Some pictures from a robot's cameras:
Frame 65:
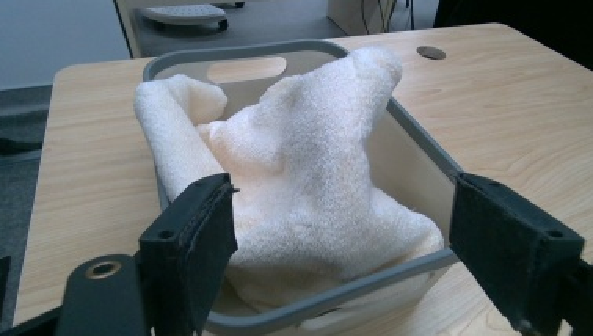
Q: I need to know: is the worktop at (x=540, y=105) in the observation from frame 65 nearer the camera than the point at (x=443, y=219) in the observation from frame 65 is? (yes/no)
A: no
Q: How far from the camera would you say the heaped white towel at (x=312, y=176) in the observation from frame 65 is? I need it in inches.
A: around 6.7 inches
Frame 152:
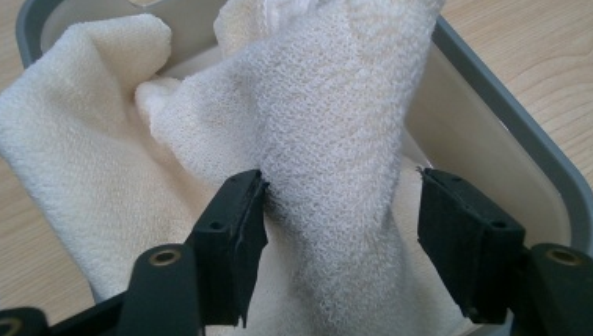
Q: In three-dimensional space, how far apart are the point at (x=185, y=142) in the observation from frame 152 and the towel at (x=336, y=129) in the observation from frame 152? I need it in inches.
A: around 3.7 inches
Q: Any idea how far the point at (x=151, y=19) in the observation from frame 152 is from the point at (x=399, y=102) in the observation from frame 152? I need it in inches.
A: around 8.3 inches
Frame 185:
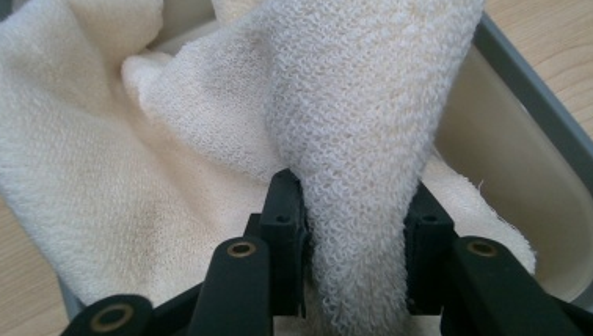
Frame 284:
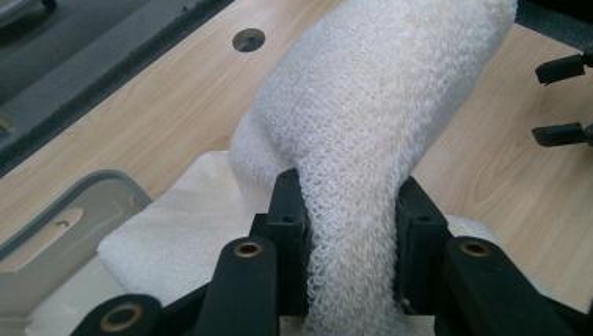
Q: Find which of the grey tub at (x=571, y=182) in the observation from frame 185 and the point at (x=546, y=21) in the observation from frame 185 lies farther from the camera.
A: the point at (x=546, y=21) in the observation from frame 185
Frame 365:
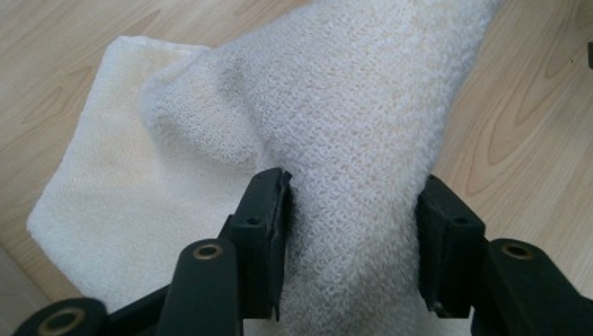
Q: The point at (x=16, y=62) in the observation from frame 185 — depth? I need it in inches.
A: around 4.9 inches
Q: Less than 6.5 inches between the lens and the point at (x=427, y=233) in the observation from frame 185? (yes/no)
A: yes
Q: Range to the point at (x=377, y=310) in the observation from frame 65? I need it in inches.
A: around 8.7 inches
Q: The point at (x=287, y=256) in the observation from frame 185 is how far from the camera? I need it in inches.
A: around 3.0 inches
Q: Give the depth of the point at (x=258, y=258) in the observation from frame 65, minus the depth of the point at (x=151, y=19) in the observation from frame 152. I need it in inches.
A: -2.5 inches
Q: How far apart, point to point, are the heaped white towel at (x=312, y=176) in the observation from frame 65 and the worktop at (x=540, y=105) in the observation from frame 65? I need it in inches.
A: around 18.1 inches
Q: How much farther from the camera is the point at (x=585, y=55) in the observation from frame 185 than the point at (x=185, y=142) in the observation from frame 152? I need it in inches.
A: 3.1 inches
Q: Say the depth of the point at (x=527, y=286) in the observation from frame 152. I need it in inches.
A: around 2.5 inches
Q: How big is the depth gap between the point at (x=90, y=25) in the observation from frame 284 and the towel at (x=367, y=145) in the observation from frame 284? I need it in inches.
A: around 55.4 inches
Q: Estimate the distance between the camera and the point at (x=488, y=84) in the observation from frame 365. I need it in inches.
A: around 9.7 inches
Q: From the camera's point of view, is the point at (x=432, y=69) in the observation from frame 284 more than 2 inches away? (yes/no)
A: yes
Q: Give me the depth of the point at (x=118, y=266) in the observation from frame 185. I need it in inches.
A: around 3.7 inches
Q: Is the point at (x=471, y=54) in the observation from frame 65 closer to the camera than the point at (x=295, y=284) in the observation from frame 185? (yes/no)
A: no
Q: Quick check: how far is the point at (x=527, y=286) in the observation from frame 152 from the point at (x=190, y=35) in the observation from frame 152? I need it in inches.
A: around 10.5 inches
